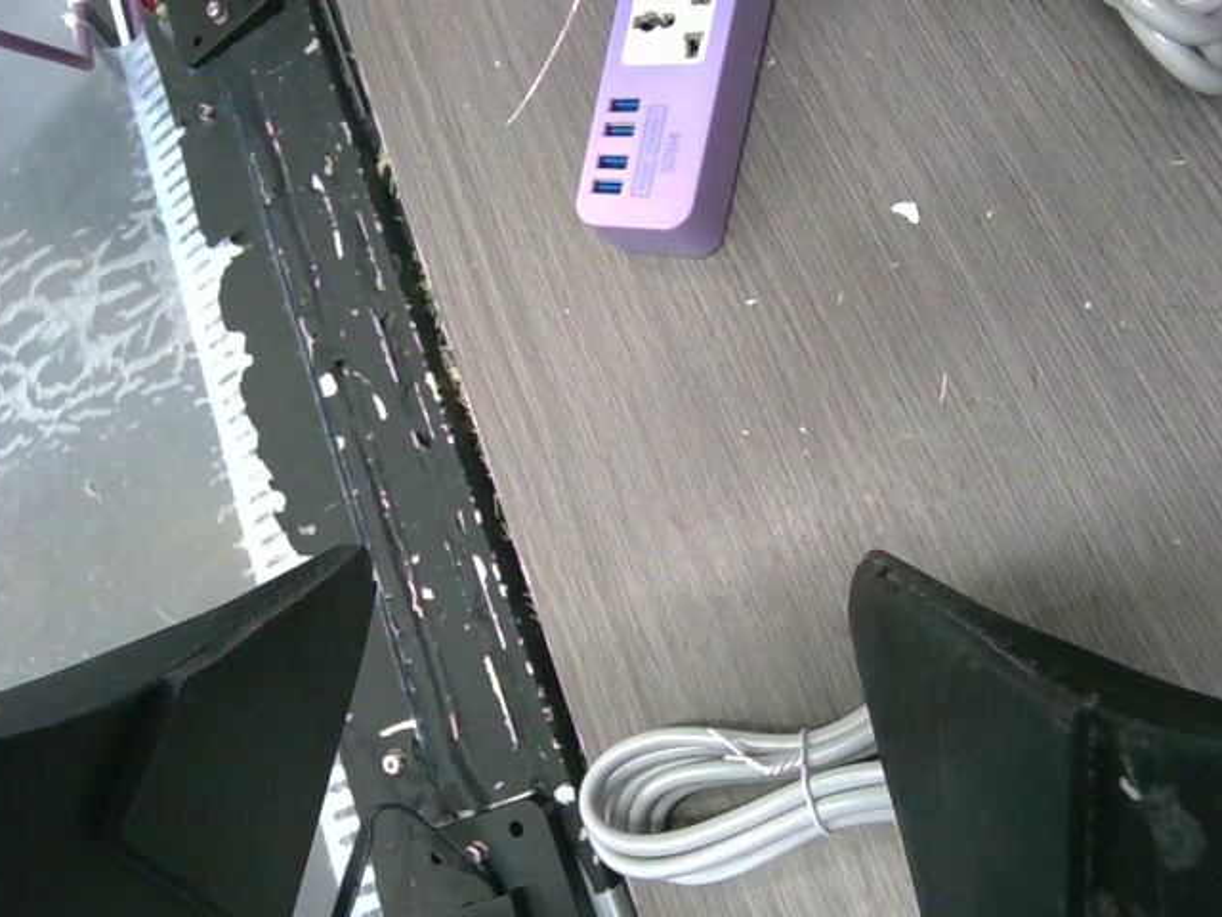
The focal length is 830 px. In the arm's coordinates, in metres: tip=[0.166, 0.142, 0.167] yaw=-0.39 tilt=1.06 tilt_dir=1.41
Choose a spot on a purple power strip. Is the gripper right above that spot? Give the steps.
Purple power strip: pixel (688, 42)
Spot straight below the gripper: (775, 577)
Gap right in the image ≈ -0.018 m
Gap up in the image ≈ 0.189 m
Image right, in the arm's axes = (cos(yaw), sin(yaw)) = (cos(-0.39), sin(-0.39)) = (0.925, -0.380)
Image up, in the arm's axes = (-sin(yaw), cos(yaw)) = (0.380, 0.925)
Move = gap right · image right + gap up · image up = -0.018 · (0.925, -0.380) + 0.189 · (0.380, 0.925) = (0.055, 0.182) m
Goal = tip + move = (0.166, 0.142) + (0.055, 0.182) = (0.221, 0.324) m
Distance to move = √(0.055² + 0.182²) = 0.190 m
Lined up (within 0.02 m)? 0.190 ≥ 0.02, so no
